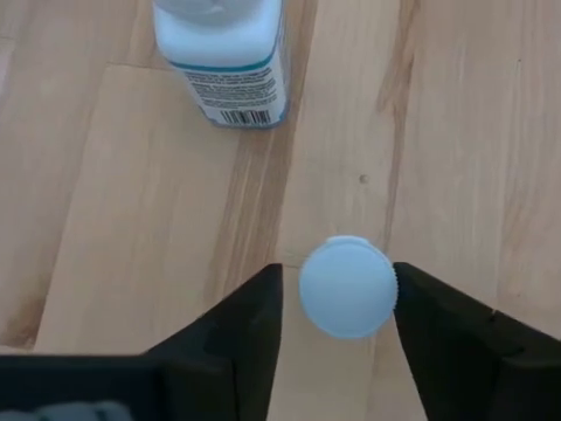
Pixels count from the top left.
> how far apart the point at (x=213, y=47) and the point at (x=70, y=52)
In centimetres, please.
11.1 cm.
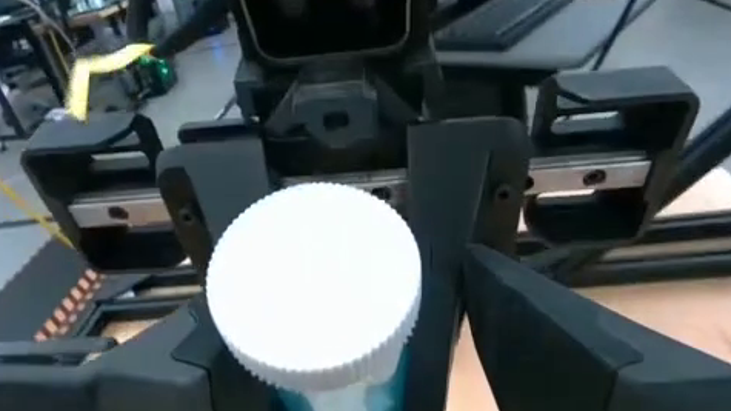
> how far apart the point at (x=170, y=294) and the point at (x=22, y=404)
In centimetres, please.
56.1 cm.
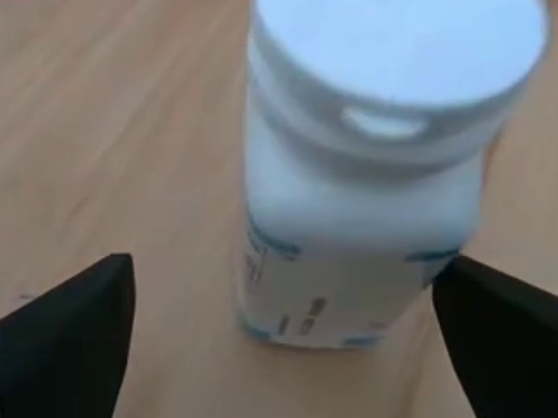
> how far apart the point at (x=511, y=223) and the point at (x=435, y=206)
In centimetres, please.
8.4 cm.
